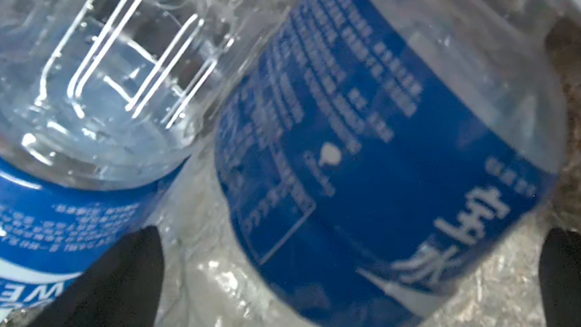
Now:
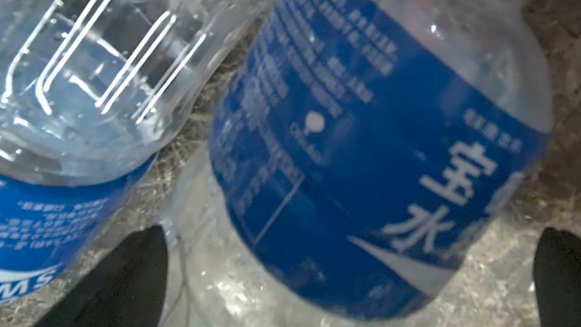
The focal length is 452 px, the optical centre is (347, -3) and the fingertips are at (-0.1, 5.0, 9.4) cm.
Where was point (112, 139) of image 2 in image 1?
[143, 143]
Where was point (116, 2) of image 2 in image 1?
[145, 5]
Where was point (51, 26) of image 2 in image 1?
[82, 29]
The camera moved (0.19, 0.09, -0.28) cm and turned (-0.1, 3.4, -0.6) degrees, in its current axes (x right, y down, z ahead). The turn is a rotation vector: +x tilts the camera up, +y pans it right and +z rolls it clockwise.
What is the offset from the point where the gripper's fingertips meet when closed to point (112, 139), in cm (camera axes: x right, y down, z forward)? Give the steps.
Match in image 1: (143, 143)
Lens distortion: small
Without the rotation = (143, 143) rotated by (0.1, -3.4, 0.6) degrees = (108, 144)
Parallax in y = 144 - 139 = 5 px, too small to triangulate
Depth ≈ 10.4 cm
Right of the camera ≈ -5.4 cm
Down from the camera ≈ 3.0 cm
From the fingertips = (right, down, depth) - fingertips = (-5.4, 3.0, 10.4) - (-0.1, 5.0, 9.4) = (-5.3, -2.0, 1.0) cm
Is that point where the fingertips would close? no
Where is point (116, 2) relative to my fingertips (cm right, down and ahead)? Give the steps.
Match in image 1: (145, 5)
Lens distortion: small
Without the rotation = (145, 5) rotated by (0.1, -3.4, 0.6) degrees = (112, 2)
Parallax in x = 112 - 116 = -4 px, too small to triangulate
Depth ≈ 9.2 cm
Right of the camera = (x - centre x) * depth / focal length = (116 - 347) * 9.2 / 452 = -4.7 cm
Down from the camera = (y - centre y) * depth / focal length = (2 - (-3)) * 9.2 / 452 = 0.1 cm
From the fingertips = (right, down, depth) - fingertips = (-4.7, 0.1, 9.2) - (-0.1, 5.0, 9.4) = (-4.6, -4.9, -0.2) cm
Is that point where the fingertips would close? no
